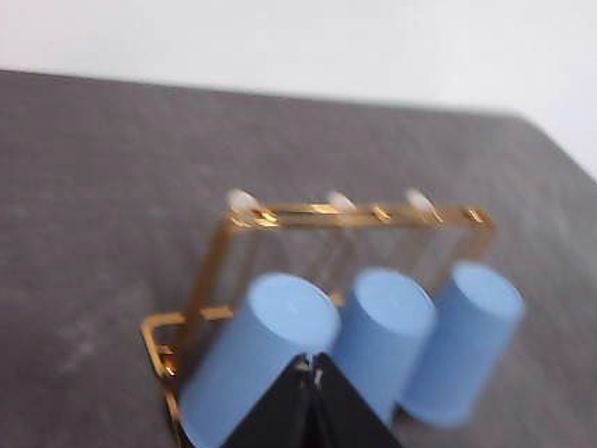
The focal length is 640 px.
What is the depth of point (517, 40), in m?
1.03
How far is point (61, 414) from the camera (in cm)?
43.5
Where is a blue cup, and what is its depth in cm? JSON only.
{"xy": [287, 318], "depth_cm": 37.3}
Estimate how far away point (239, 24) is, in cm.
78.4
